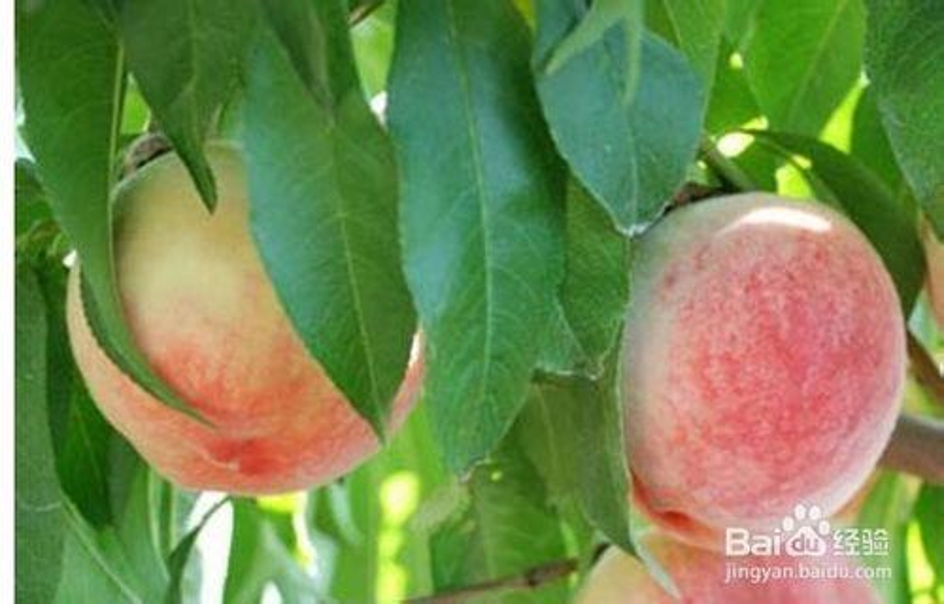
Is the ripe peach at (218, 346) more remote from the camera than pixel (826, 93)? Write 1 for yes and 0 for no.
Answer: 0
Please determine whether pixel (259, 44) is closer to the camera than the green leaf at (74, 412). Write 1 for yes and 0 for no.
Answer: 1
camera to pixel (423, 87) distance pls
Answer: 659 millimeters
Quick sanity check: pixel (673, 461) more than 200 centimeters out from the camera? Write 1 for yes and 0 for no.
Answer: 0
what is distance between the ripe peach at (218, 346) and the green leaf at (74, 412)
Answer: 95 millimeters
